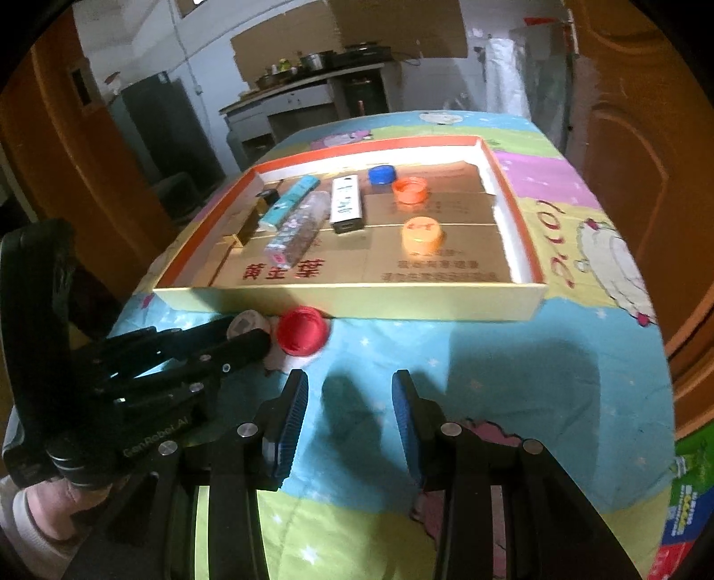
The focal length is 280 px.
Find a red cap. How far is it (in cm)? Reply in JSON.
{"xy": [301, 333], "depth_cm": 16.8}
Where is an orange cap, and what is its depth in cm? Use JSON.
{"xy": [422, 236], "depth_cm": 18.4}
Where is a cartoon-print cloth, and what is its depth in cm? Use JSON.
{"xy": [579, 377], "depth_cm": 10.9}
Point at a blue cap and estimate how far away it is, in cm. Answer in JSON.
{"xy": [383, 174], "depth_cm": 25.8}
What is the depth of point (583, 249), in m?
0.159
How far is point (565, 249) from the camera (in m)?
0.163
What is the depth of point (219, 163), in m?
2.459
